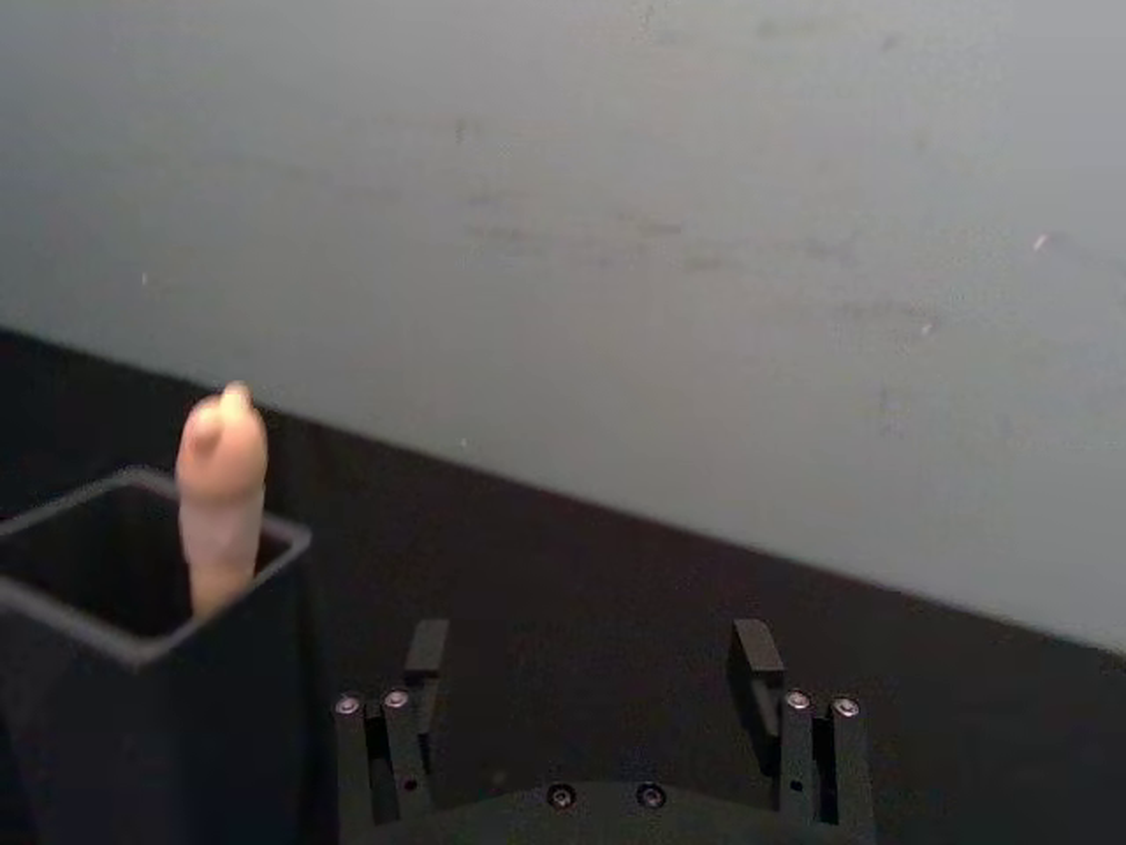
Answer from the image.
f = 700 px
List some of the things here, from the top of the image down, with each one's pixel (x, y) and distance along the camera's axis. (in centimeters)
1. beige rubber figurine: [222, 453]; 13.7 cm
2. black square container: [129, 717]; 14.4 cm

